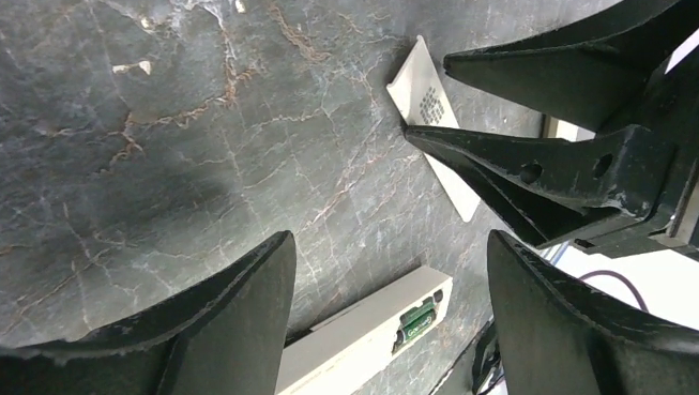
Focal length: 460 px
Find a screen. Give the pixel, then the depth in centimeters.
I can't tell, because I don't see any screen.

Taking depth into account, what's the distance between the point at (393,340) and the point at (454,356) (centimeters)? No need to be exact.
20 cm

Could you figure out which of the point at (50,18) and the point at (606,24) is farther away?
the point at (606,24)

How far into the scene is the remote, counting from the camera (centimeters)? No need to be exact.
21 cm

